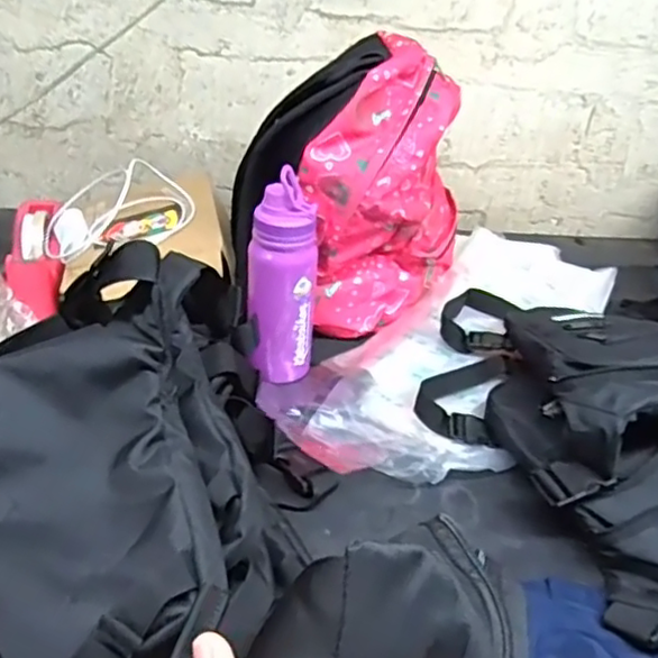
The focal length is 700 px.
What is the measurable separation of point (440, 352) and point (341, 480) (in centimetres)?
22.4

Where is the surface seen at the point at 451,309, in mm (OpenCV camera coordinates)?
(153, -25, 874)

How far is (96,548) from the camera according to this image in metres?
0.458

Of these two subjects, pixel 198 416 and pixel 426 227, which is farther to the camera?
pixel 426 227

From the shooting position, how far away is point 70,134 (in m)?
1.206

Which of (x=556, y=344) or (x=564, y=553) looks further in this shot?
(x=556, y=344)

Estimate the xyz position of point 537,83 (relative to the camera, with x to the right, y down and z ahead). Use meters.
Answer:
(0.355, -0.419, 1.196)

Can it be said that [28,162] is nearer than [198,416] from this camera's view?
No

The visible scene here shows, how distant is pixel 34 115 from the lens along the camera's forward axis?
1183mm

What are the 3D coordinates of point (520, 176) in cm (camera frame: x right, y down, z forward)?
(35.0, -27.8, 128.2)

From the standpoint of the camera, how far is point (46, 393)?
20.26 inches

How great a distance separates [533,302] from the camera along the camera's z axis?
893 mm

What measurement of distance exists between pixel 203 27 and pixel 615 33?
0.678 meters

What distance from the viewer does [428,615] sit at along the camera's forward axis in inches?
10.28

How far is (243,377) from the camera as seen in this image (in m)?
0.704

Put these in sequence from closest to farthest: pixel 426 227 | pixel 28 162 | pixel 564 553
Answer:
1. pixel 564 553
2. pixel 426 227
3. pixel 28 162

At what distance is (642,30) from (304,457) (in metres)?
0.940

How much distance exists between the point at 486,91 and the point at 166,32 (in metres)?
0.542

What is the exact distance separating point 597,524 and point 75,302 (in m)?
0.492

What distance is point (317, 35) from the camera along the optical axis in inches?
44.97

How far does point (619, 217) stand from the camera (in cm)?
133.8

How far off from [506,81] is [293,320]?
2.152 ft

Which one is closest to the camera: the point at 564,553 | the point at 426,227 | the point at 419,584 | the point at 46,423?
the point at 419,584
